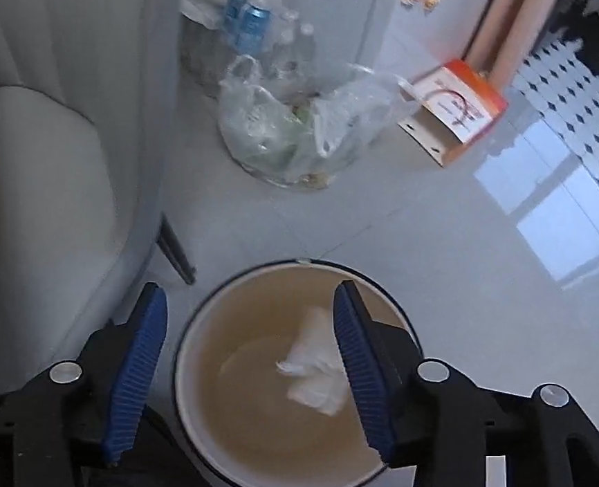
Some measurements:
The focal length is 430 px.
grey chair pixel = (5, 75)
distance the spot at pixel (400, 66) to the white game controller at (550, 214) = White game controller not visible
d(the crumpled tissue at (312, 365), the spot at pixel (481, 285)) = 52 cm
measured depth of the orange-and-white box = 99 cm
